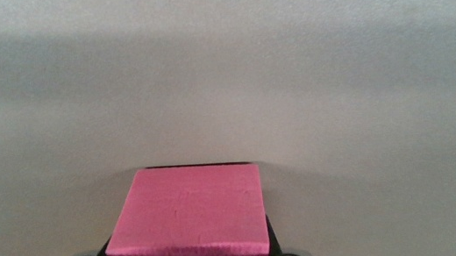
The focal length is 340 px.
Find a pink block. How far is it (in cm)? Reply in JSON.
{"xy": [188, 251], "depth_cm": 11.2}
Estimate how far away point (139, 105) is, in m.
0.165
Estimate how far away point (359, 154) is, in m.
0.172
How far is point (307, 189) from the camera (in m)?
0.177
